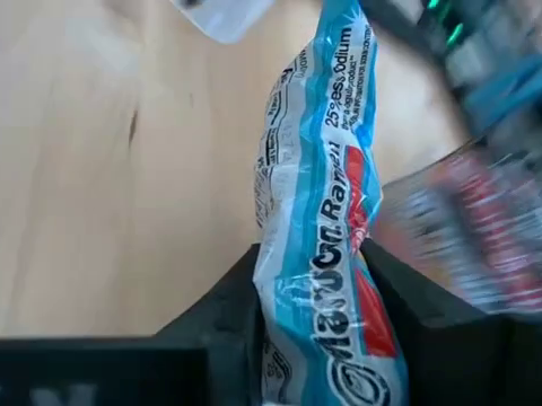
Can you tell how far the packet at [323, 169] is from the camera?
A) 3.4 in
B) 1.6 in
A) 3.4 in
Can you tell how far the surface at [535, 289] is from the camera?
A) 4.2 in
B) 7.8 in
B) 7.8 in
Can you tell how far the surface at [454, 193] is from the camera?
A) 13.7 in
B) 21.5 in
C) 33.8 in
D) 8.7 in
D) 8.7 in
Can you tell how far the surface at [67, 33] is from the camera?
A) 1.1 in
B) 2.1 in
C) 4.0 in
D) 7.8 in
D) 7.8 in
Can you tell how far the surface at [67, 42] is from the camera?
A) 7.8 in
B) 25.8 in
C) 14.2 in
A) 7.8 in
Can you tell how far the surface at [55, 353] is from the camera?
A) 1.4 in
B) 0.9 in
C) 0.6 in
A) 1.4 in
